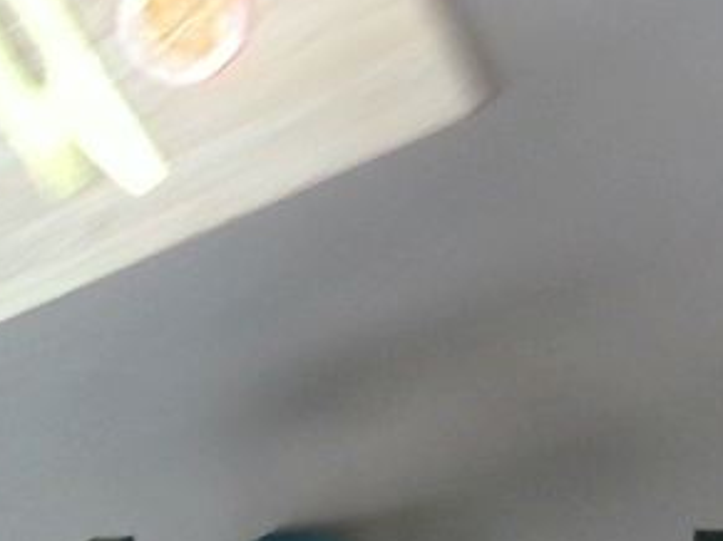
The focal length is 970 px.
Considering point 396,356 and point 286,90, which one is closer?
point 286,90

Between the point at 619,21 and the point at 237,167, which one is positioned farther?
the point at 237,167

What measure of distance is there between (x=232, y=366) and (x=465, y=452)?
0.450ft

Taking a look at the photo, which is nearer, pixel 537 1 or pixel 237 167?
pixel 537 1

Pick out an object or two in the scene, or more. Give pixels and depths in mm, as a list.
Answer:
- rectangular wooden cutting board (356,26): 446 mm

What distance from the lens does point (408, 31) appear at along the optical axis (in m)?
0.44

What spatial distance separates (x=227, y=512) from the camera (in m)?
0.58

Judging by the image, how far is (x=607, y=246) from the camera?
0.47m

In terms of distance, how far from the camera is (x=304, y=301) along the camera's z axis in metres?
0.52

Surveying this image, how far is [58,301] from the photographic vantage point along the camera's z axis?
22.17 inches

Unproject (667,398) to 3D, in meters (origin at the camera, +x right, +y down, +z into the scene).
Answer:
(0.158, 0.066, 0.486)

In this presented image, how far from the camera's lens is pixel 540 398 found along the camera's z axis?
0.51 m

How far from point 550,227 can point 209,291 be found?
188 mm

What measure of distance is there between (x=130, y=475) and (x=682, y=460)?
0.32 metres

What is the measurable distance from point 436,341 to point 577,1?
0.19 meters

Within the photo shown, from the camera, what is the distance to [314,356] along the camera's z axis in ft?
1.75

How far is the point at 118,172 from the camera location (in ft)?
1.65

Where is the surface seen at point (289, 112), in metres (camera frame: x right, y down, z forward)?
(-0.034, -0.077, 0.469)
